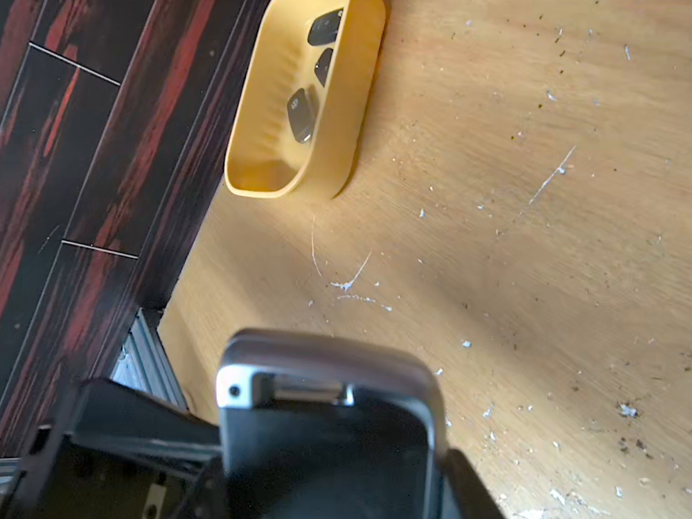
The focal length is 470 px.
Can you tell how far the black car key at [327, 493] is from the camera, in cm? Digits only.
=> 8.2
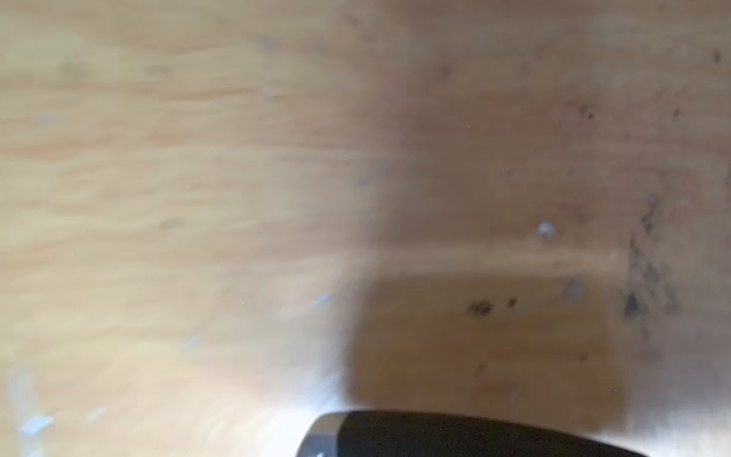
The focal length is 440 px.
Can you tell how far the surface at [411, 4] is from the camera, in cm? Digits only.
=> 9.0
